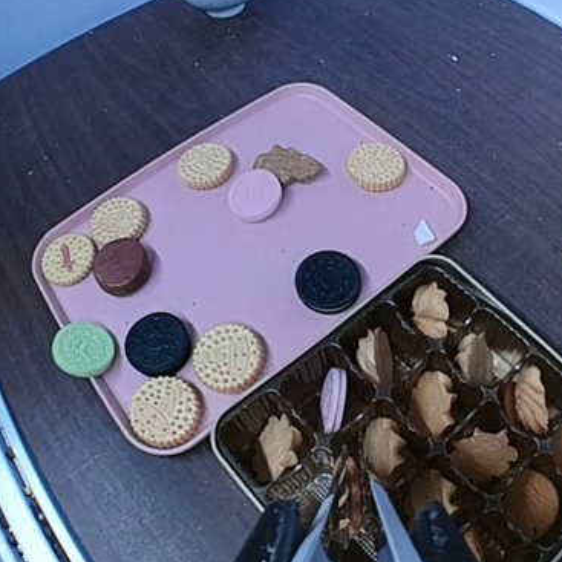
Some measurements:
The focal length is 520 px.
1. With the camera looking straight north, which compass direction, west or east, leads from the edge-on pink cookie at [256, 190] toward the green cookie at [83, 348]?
West
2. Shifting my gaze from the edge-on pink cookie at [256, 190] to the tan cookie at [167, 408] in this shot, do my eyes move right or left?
Left
